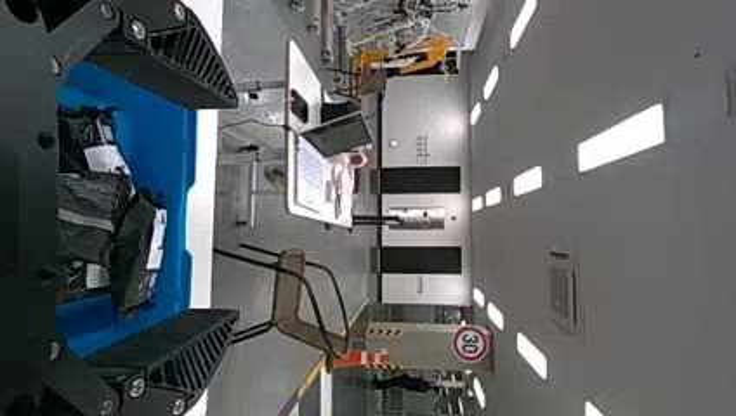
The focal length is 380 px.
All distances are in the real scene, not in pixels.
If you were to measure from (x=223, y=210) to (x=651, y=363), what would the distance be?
302.4 centimetres

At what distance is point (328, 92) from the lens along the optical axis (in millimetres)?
4748

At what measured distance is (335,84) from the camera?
5045 millimetres

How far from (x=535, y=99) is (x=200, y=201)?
5.304 metres

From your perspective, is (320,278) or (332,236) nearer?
(320,278)

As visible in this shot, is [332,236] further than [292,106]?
Yes

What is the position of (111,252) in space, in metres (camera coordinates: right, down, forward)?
(-0.267, 0.047, 0.381)

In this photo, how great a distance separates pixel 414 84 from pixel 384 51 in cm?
267.2

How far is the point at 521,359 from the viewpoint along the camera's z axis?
5658 mm

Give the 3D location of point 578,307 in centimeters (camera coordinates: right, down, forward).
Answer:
(201.3, 99.9, 368.0)

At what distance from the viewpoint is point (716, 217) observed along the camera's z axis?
205.2 cm

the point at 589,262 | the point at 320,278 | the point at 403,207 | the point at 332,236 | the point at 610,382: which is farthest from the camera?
the point at 403,207

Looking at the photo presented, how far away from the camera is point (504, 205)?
674.1cm

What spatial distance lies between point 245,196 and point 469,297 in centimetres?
808.8

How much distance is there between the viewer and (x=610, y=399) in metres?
3.114

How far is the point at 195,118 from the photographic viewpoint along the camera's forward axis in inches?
18.78

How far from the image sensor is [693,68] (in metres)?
2.221
